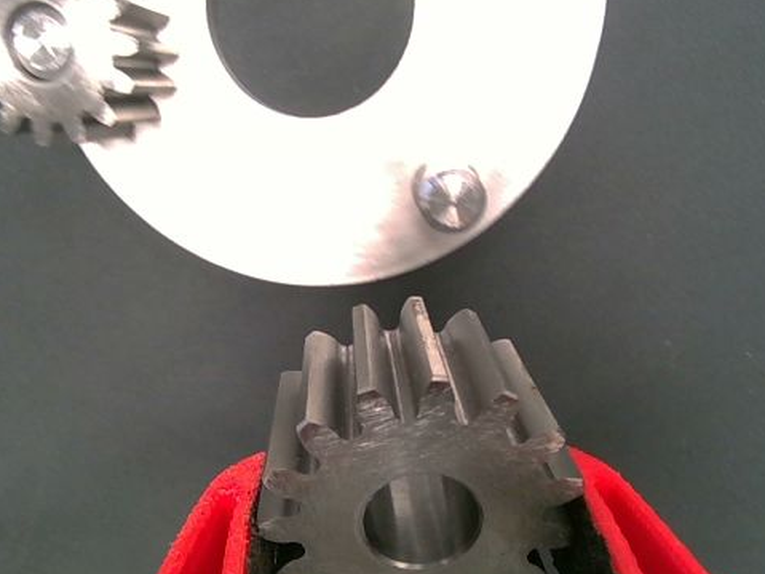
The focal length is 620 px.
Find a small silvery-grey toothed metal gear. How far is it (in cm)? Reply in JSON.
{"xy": [419, 470], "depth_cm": 7.6}
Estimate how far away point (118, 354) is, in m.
0.184
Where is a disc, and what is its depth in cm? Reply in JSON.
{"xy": [286, 199], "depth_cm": 15.8}
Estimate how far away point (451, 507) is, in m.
0.086
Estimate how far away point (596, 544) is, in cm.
7.3
